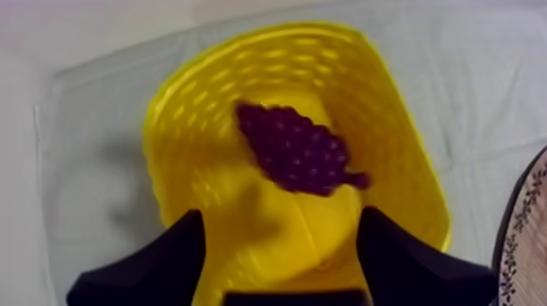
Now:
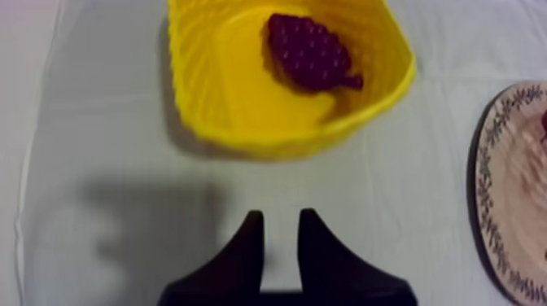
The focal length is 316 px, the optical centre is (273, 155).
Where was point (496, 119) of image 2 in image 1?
[526, 198]
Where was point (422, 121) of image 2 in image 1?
hidden
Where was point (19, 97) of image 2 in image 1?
[22, 226]
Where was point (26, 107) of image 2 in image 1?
[33, 232]
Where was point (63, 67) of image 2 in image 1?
[56, 182]
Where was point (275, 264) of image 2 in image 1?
out of view
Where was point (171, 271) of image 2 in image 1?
out of view
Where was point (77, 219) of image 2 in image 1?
out of view
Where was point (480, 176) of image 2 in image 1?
[505, 267]
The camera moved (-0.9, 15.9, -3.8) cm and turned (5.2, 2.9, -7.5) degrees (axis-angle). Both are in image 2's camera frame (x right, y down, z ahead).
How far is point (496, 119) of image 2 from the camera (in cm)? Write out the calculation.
In image 1: (526, 198)
Lens distortion: too large to triangulate
Depth by eye ~ 32.1 cm
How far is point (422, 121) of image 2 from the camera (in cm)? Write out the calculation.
In image 1: hidden, so can't triangulate
Depth by eye ~ 33.5 cm
